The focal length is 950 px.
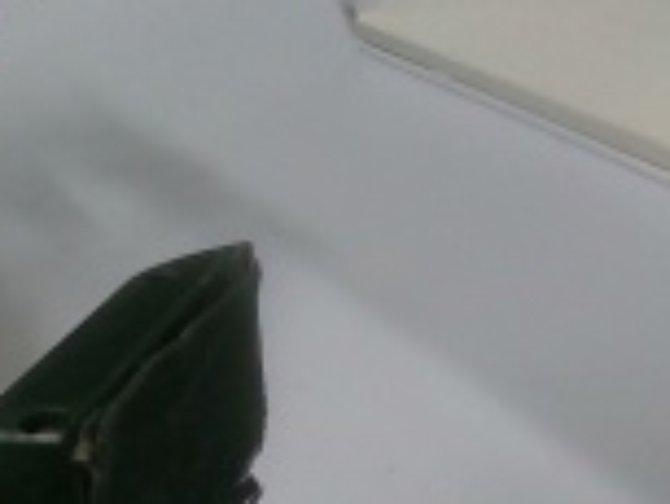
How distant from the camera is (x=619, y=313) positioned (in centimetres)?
24.1

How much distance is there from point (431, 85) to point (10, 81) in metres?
0.212

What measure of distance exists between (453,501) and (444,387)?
3.4 cm

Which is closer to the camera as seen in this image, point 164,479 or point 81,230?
point 164,479

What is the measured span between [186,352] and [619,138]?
219mm

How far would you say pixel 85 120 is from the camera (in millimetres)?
413

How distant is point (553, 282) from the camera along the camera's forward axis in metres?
0.256

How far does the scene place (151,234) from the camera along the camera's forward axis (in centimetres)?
33.9

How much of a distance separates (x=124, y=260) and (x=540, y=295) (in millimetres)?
146

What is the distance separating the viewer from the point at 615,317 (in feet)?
0.788

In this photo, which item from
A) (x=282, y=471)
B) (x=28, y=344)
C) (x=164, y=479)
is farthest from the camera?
(x=28, y=344)

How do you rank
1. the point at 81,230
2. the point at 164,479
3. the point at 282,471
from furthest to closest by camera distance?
the point at 81,230 > the point at 282,471 > the point at 164,479

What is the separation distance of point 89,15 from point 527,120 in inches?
10.41

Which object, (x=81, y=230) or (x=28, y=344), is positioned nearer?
(x=28, y=344)

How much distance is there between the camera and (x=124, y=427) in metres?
0.073

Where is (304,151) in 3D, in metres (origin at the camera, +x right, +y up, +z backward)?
(-0.009, 0.036, -0.345)

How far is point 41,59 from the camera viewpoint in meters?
0.471

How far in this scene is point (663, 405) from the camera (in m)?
0.216

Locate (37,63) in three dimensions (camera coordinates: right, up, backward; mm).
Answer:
(-132, 86, -466)

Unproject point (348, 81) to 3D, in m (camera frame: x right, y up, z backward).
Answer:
(0.007, 0.065, -0.370)

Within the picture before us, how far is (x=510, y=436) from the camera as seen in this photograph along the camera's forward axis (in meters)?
0.226

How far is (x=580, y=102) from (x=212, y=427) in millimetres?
225

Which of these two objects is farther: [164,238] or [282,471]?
[164,238]
